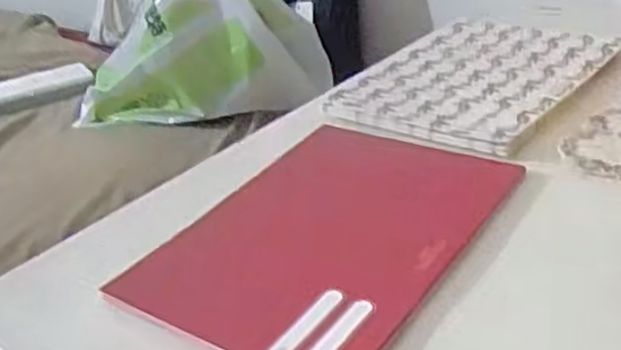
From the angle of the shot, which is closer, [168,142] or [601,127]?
[601,127]

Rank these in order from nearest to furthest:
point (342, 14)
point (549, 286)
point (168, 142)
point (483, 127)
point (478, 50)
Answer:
point (549, 286), point (483, 127), point (478, 50), point (168, 142), point (342, 14)

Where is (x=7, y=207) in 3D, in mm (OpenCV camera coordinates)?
(-316, 34, 760)

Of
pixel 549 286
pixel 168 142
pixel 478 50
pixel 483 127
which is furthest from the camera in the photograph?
pixel 168 142

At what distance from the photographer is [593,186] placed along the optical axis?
531 mm

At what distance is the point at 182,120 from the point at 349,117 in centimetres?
36.0

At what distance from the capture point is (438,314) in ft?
1.418

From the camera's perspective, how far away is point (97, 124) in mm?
974

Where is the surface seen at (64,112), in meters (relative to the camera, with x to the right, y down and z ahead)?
(-0.359, -0.091, 1.064)

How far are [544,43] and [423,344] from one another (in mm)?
440

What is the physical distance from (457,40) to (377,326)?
441mm

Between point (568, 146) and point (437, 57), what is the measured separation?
0.207m

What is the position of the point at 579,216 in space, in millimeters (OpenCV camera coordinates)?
(174, 26, 501)

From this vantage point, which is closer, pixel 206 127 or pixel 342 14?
pixel 206 127

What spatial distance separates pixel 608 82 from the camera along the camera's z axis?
0.667 metres

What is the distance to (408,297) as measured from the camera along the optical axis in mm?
443

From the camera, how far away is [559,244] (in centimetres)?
47.9

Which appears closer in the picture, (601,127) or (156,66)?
(601,127)

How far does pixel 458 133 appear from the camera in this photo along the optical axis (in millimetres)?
594

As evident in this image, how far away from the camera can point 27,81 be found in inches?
43.73

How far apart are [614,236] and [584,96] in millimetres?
204

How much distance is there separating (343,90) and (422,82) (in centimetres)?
7.4

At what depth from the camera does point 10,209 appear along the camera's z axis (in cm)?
75.7
